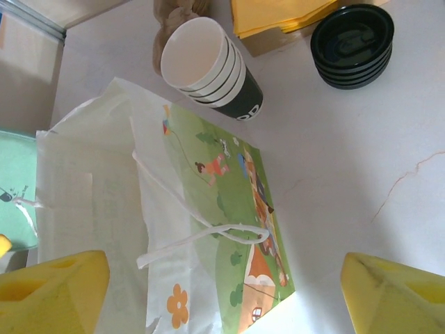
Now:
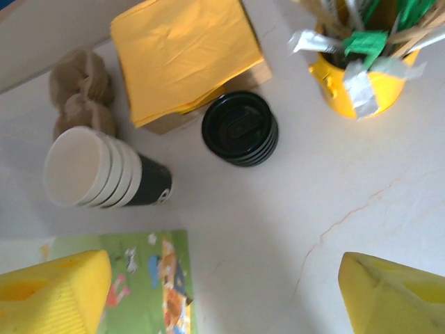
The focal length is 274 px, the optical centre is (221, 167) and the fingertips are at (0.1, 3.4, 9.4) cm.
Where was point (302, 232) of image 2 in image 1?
[395, 158]
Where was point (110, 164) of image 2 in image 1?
[226, 56]
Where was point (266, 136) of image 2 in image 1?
[381, 53]
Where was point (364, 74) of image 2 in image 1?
out of view
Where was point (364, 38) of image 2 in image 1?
out of view
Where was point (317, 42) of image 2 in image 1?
out of view
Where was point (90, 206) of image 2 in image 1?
[191, 95]
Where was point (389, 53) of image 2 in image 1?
out of view
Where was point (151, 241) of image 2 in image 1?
[235, 143]
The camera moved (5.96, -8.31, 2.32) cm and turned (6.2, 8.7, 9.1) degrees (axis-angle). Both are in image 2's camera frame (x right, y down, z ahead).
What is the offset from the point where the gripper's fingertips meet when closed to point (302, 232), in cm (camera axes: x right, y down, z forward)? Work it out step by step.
Same point in image 1: (395, 158)
Lens distortion: small
With the camera's turn undone = (395, 158) rotated by (-6.2, -8.7, -9.1) degrees = (340, 165)
Disparity in y = 165 − 232 = -67 px
Pixels from centre = 165 − 167 = -2 px
Depth = (focal length × move down − pixels from centre × move ahead) / disparity = (274 × (-8.31) − (-2) × 2.32) / (-67) = (-2276.94 − (-4.64)) / (-67) = -2272.3 / (-67) = 33.9 cm
Right of the camera = (x − centre x) × depth / focal length = (302 − 221) × 33.9 / 274 = 10.0 cm
Down from the camera = (y − centre y) × depth / focal length = (232 − 167) × 33.9 / 274 = 8.0 cm
From the fingertips = (right, down, depth) − fingertips = (10.0, 8.0, 33.9) − (0.1, 3.4, 9.4) = (9.9, 4.6, 24.5) cm
Between the fingers? no
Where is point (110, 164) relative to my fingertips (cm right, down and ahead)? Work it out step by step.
Same point in image 1: (226, 56)
Lens distortion: small
With the camera's turn undone = (226, 56) rotated by (-6.2, -8.7, -9.1) degrees = (170, 92)
Disparity in y = 92 − 164 = -72 px
Pixels from centre = 92 − 167 = -75 px
Depth = (focal length × move down − pixels from centre × move ahead) / disparity = (274 × (-8.31) − (-75) × 2.32) / (-72) = (-2276.94 − (-174)) / (-72) = -2102.94 / (-72) = 29.2 cm
Right of the camera = (x − centre x) × depth / focal length = (110 − 221) × 29.2 / 274 = -11.8 cm
Down from the camera = (y − centre y) × depth / focal length = (164 − 167) × 29.2 / 274 = -0.3 cm
From the fingertips = (right, down, depth) − fingertips = (-11.8, -0.3, 29.2) − (0.1, 3.4, 9.4) = (-11.9, -3.7, 19.8) cm
Between the fingers? no
